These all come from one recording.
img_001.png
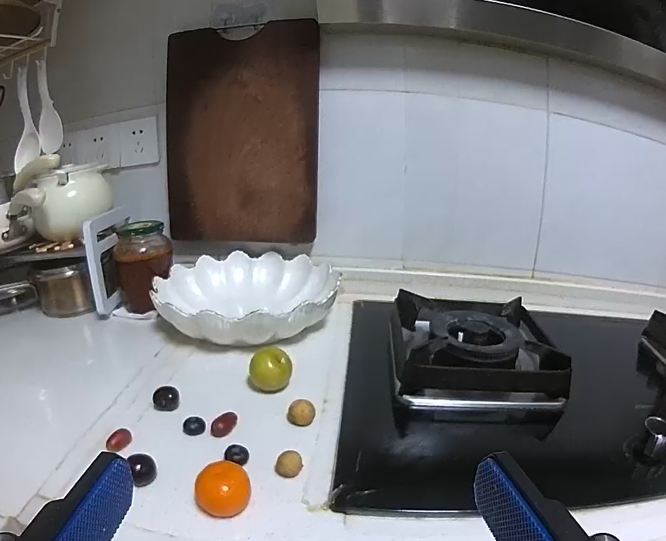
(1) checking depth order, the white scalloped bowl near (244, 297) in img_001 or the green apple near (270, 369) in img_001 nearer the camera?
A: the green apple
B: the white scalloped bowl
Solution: A
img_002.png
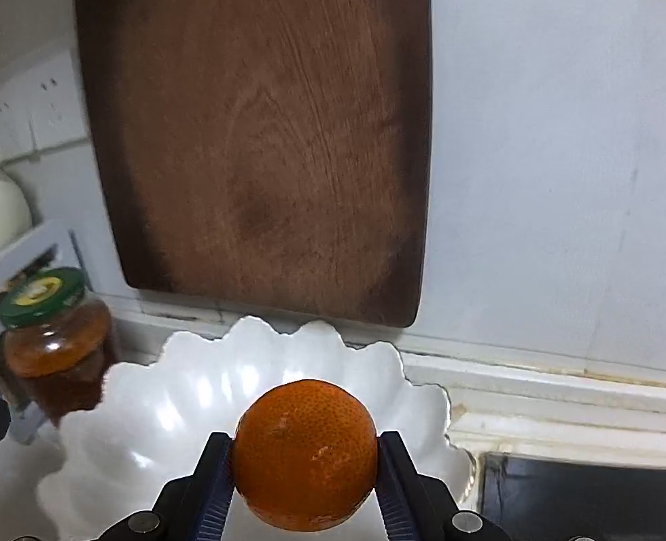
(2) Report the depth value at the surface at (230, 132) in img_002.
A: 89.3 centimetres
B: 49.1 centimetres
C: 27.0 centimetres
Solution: C
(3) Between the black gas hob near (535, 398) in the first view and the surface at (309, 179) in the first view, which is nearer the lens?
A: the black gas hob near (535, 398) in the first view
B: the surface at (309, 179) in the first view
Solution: A
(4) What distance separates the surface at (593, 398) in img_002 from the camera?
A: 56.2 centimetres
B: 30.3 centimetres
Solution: B
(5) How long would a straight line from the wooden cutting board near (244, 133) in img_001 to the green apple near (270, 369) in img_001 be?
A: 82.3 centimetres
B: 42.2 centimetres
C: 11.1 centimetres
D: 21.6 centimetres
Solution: B
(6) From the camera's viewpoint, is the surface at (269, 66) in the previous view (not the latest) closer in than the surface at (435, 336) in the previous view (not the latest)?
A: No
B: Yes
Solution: A
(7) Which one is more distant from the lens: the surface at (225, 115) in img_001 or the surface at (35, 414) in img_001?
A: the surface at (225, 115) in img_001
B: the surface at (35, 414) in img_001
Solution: A
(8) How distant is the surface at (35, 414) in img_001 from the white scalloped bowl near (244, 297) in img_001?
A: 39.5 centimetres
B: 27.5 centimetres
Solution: A
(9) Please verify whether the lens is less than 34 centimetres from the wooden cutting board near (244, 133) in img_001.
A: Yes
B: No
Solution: B
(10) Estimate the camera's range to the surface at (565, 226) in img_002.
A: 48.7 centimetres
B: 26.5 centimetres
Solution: B
